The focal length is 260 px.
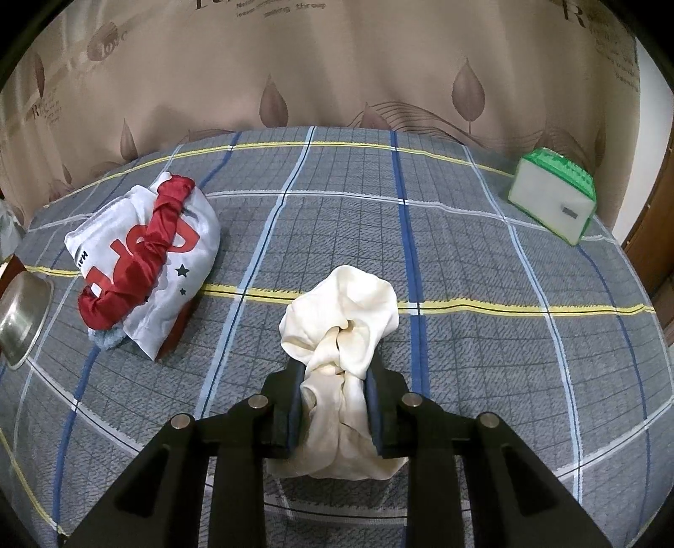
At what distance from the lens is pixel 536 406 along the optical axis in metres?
0.099

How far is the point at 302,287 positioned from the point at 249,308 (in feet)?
0.113

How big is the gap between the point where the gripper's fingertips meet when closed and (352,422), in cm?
4.7

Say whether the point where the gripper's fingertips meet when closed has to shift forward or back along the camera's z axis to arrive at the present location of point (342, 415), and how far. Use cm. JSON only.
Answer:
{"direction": "back", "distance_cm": 4.4}

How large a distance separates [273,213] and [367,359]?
15.2 centimetres

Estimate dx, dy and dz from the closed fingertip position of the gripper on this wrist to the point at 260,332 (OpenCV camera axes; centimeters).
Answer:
(-4.2, -1.1, 0.6)

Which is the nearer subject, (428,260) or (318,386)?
(318,386)

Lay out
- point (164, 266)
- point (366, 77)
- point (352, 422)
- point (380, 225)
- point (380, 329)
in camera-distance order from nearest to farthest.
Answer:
point (352, 422) < point (380, 329) < point (164, 266) < point (380, 225) < point (366, 77)

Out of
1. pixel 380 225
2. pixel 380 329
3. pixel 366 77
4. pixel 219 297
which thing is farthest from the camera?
pixel 366 77

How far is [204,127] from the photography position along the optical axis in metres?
0.306

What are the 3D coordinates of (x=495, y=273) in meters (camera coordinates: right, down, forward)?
(0.115, -0.009, 0.162)

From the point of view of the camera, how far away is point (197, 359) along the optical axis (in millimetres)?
125

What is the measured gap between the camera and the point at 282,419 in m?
0.069

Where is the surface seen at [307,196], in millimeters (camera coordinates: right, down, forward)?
(-25, -79, 217)

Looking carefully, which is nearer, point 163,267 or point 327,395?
point 327,395

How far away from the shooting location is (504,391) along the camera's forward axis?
108 mm

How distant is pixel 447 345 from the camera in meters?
0.128

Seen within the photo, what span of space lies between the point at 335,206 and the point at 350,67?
211 millimetres

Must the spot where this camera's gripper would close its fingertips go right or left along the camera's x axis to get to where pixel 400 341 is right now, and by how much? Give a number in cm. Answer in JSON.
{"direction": "right", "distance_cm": 3.3}

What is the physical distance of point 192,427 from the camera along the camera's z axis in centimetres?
5.9

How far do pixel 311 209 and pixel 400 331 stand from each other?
4.89 inches

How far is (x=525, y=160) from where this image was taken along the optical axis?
7.36 inches

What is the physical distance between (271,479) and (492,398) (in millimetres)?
113

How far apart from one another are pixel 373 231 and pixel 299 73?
0.249 m

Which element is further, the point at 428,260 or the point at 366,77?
the point at 366,77

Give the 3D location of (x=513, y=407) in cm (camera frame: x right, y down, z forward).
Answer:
(9.4, 6.4, 10.2)

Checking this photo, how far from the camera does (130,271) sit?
4.04 inches
